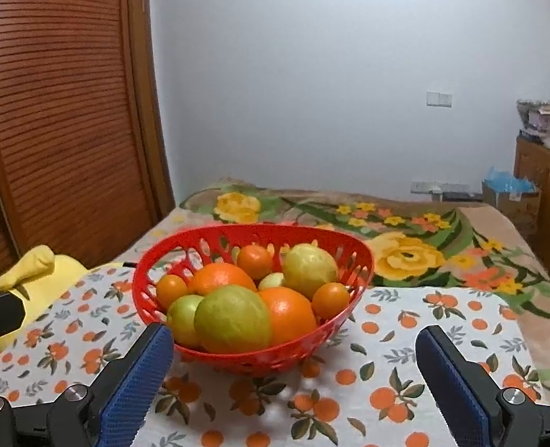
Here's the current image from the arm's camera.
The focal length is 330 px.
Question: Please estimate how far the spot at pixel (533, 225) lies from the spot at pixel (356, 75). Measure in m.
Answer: 1.44

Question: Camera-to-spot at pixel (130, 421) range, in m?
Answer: 0.07

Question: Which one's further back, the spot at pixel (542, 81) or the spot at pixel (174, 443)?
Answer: spot at pixel (542, 81)

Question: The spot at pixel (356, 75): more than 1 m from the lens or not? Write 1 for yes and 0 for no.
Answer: 1

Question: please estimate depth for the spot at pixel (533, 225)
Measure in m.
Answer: 1.43

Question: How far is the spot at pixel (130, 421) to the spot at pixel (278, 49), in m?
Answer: 2.23

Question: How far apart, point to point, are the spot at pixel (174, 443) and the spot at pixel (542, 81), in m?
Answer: 2.56

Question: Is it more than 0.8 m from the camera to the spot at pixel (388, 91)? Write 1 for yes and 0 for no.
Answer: 1

